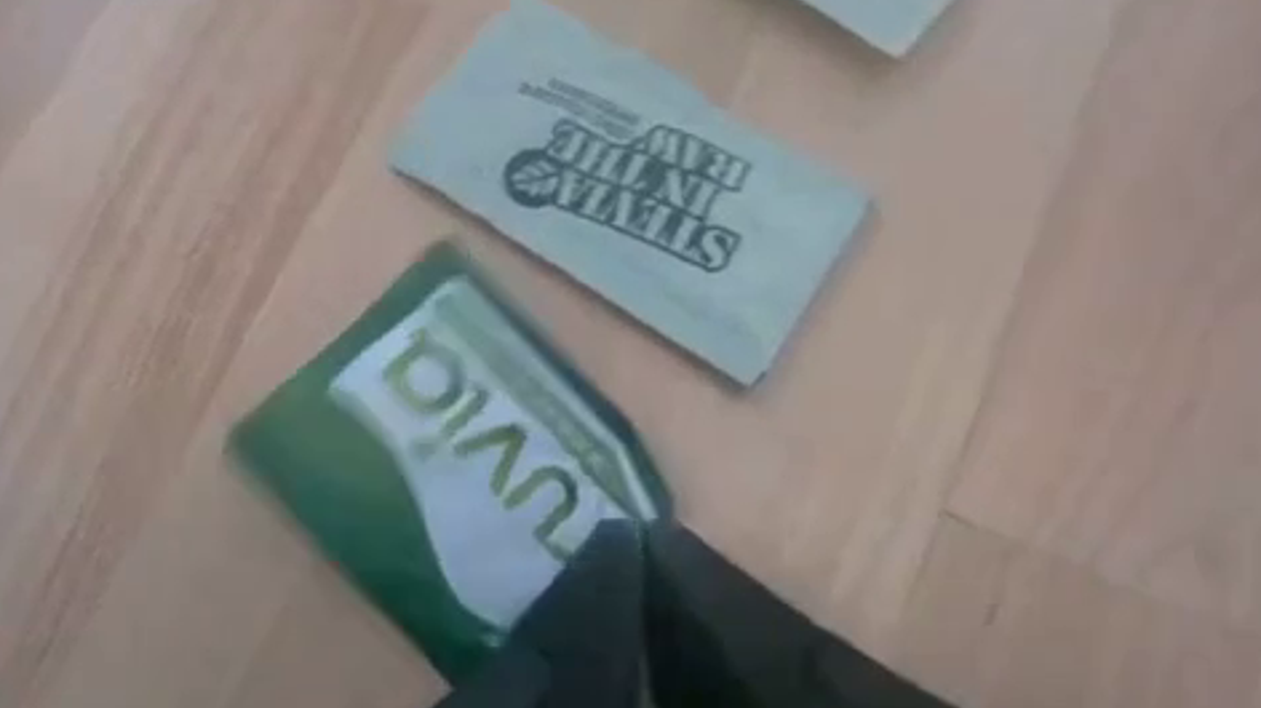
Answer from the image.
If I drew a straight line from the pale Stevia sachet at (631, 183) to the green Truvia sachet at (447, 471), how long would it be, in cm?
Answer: 4.5
